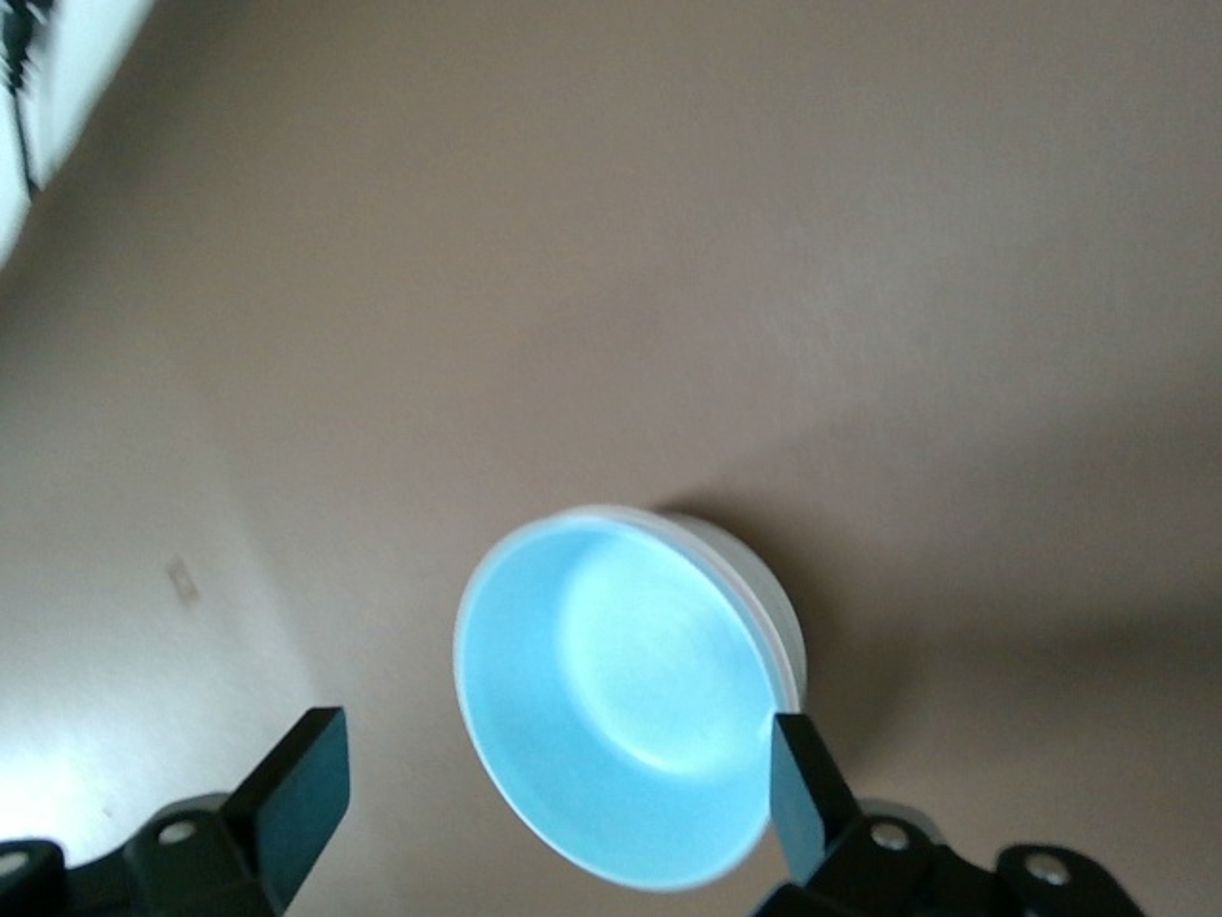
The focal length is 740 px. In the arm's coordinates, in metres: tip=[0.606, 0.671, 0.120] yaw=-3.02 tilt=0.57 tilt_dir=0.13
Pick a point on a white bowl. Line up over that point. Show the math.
White bowl: at (776, 593)
Where the gripper would land: (760, 595)
Error right in the picture ≈ 0.005 m
Error up in the picture ≈ 0.001 m
Picture right, in the arm's axes = (cos(yaw), sin(yaw)) = (cos(-3.02), sin(-3.02)) = (-0.993, -0.121)
Picture up, in the arm's axes = (-sin(yaw), cos(yaw)) = (0.121, -0.993)
Move = error right × picture right + error up × picture up = 0.005 × (-0.993, -0.121) + 0.001 × (0.121, -0.993) = (-0.005, -0.002) m
Goal = tip + move = (0.606, 0.671) + (-0.005, -0.002) = (0.601, 0.669) m
Distance to move = √((-0.005)² + (-0.002)²) = 0.005 m
Already lined up (within 0.02 m)? 0.005 < 0.02, so yes
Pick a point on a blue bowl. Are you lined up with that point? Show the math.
Blue bowl: at (623, 717)
Where the gripper would land: (760, 595)
Error right in the picture ≈ -0.051 m
Error up in the picture ≈ -0.053 m
Picture right, in the arm's axes = (cos(yaw), sin(yaw)) = (cos(-3.02), sin(-3.02)) = (-0.993, -0.121)
Picture up, in the arm's axes = (-sin(yaw), cos(yaw)) = (0.121, -0.993)
Move = error right × picture right + error up × picture up = -0.051 × (-0.993, -0.121) + (-0.053) × (0.121, -0.993) = (0.044, 0.059) m
Goal = tip + move = (0.606, 0.671) + (0.044, 0.059) = (0.650, 0.730) m
Distance to move = √(0.044² + 0.059²) = 0.074 m
Lined up (within 0.02 m)? 0.074 ≥ 0.02, so no
